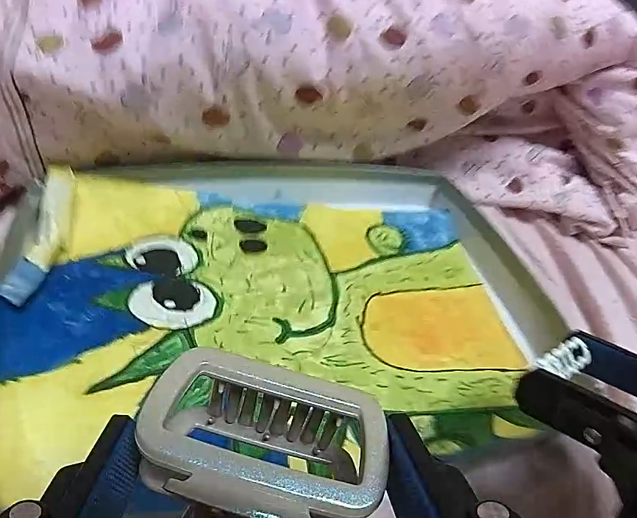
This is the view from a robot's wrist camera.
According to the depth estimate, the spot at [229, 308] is 269 millimeters from the camera.
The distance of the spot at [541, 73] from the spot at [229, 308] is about 311 millimeters.
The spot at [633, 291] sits 358 millimeters from the camera.
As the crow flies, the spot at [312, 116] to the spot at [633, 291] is 335 millimeters.
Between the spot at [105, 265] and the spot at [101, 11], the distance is 173 millimeters.
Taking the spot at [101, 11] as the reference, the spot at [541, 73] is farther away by 85 millimeters.
